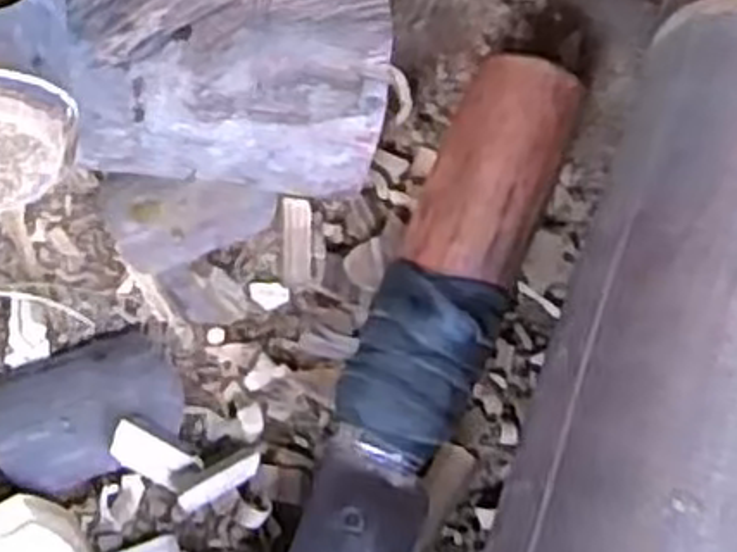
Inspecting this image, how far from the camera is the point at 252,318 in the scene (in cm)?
39.7

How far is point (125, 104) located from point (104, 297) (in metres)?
0.073

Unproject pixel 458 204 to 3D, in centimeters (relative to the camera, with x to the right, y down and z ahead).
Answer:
(2.6, -2.3, 38.1)

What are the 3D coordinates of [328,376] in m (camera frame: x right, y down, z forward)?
(-0.015, 0.033, 0.390)

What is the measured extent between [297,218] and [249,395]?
0.064 m

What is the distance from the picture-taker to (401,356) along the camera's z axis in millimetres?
366

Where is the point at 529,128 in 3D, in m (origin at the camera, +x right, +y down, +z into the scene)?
(0.047, -0.047, 0.389)

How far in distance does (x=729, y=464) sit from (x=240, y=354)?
0.473ft

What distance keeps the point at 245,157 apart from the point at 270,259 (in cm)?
4.6

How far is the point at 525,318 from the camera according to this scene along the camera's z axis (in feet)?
1.360

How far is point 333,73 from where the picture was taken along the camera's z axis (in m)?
0.361

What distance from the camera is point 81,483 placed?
1.198 feet

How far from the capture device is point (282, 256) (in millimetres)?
402

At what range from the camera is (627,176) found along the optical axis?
36.5 centimetres

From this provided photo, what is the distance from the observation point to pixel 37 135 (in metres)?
0.283

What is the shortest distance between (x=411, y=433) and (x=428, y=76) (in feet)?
0.437

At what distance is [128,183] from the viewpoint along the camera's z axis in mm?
381
